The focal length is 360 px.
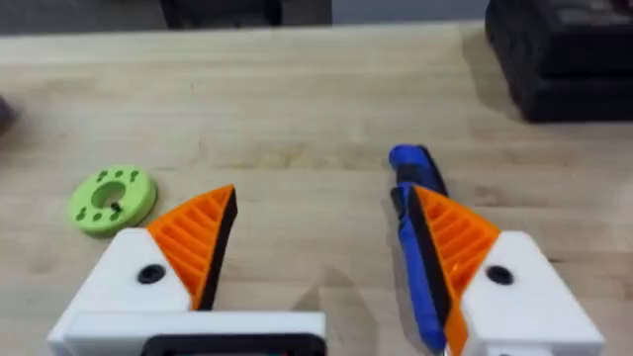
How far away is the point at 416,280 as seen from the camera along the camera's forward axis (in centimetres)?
29.5

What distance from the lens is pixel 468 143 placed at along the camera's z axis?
42.8 cm

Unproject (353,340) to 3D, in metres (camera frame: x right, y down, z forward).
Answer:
(0.028, 0.143, 0.307)

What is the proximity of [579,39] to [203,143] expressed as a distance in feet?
1.416

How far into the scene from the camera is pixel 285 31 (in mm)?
622

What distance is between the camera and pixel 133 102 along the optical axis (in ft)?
1.736

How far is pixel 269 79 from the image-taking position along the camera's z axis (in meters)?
0.537

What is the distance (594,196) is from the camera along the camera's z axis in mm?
371

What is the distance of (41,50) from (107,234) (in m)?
0.469

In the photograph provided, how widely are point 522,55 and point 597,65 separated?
0.077 m

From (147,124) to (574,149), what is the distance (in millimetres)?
533

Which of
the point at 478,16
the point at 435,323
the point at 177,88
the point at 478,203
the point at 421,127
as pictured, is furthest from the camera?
the point at 478,16

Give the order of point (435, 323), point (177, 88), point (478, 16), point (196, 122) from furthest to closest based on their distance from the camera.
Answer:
point (478, 16), point (177, 88), point (196, 122), point (435, 323)

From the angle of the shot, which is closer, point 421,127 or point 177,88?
point 421,127

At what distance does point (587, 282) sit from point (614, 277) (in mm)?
25

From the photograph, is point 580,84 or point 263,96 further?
point 263,96

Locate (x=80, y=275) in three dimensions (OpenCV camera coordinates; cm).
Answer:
(-24.2, 10.3, 36.5)

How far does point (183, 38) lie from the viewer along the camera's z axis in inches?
24.95

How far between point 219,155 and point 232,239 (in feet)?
0.403

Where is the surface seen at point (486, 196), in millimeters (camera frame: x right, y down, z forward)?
(174, 25, 382)

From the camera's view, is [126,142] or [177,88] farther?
[177,88]

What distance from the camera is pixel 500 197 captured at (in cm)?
37.9

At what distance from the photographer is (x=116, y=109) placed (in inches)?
20.57
